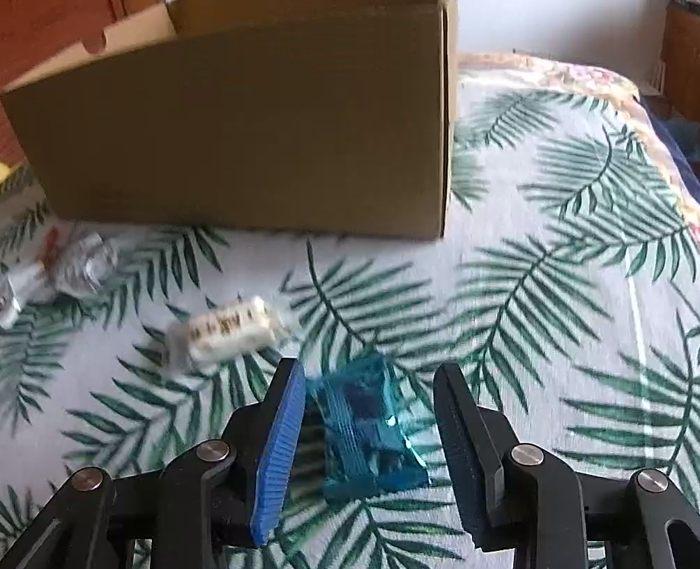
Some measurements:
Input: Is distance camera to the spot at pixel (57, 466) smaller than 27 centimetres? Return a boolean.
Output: true
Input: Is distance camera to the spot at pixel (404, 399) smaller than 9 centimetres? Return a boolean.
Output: false
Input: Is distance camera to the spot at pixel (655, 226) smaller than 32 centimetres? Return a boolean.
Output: true
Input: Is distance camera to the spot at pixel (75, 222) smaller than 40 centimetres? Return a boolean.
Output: true
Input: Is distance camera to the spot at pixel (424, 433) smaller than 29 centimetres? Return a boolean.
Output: true
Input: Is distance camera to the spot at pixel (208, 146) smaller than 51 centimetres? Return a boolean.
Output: true
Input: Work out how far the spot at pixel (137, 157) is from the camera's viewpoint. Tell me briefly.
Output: About 22.8 centimetres from the camera.
